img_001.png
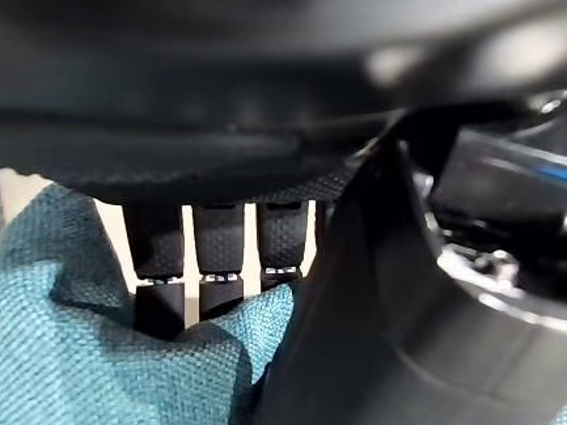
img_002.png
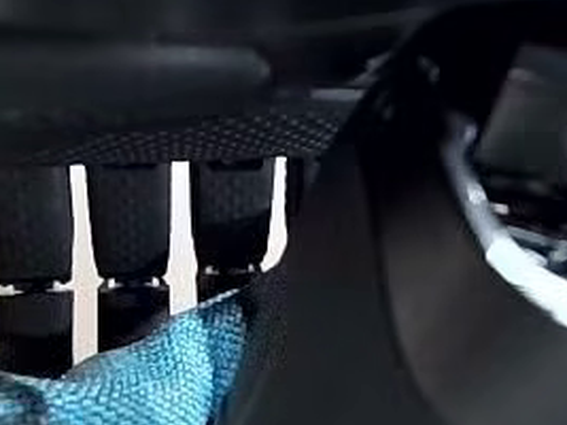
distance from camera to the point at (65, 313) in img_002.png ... 12.7 cm
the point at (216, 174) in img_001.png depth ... 7.5 cm
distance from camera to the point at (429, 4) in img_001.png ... 5.2 cm
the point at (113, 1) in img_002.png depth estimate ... 5.9 cm
